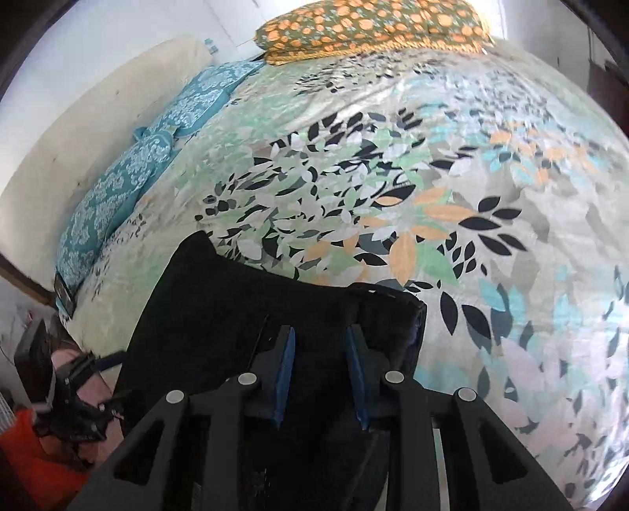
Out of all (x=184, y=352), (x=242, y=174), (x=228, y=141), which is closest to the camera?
(x=184, y=352)

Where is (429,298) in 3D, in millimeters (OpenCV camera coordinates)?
(105, 26, 211)

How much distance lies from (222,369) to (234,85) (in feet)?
4.026

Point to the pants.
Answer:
(220, 314)

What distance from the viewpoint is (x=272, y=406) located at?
6.8 cm

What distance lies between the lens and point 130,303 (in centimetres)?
38.2

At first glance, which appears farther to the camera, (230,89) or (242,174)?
(230,89)

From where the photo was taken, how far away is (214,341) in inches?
8.71

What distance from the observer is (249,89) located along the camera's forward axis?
81.5 centimetres

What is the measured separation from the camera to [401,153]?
0.322 meters

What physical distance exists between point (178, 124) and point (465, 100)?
3.227 feet

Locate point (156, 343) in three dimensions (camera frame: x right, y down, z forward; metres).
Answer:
(-0.208, 0.094, 0.251)

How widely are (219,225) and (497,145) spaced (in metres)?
0.485

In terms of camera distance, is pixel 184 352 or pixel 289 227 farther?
pixel 289 227

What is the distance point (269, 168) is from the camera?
0.422 metres

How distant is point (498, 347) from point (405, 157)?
11.08 inches

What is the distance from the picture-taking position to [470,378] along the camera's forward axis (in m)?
0.160

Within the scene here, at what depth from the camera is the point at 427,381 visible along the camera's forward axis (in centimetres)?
17.4
